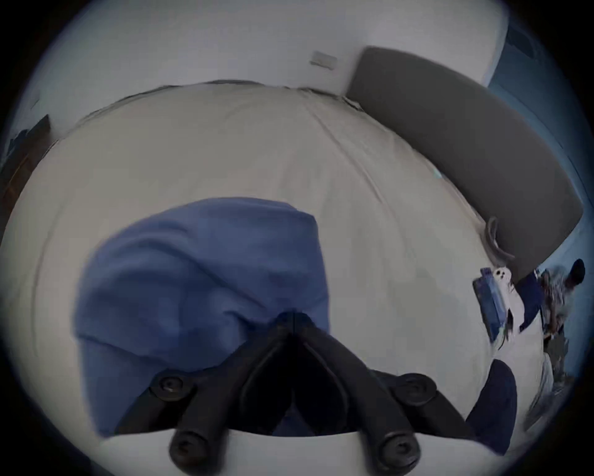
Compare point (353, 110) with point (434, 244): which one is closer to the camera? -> Point (434, 244)
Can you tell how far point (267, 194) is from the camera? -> Approximately 214 mm
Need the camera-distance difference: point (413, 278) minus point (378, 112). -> Approximately -580 mm
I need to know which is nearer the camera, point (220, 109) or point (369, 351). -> Point (369, 351)
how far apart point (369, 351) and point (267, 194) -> Approximately 208 mm
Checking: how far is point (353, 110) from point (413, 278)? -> Approximately 1004 mm
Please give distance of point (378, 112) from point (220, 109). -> Approximately 870 mm
